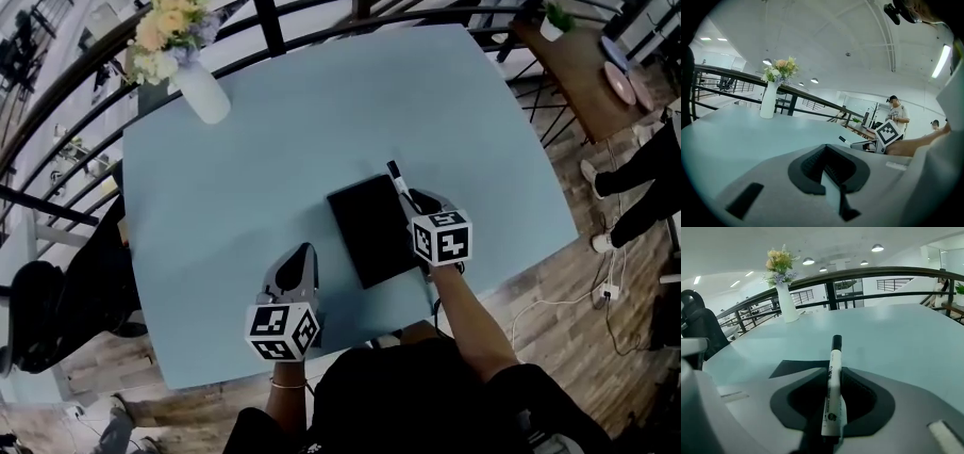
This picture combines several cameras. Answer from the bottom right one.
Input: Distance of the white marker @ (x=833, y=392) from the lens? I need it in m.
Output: 0.109
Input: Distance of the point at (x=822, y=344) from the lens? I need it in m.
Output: 0.285
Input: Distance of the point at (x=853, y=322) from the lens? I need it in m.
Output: 0.372
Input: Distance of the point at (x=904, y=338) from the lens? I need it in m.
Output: 0.204
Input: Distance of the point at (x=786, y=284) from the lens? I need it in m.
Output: 0.482
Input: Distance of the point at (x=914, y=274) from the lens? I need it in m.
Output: 0.426
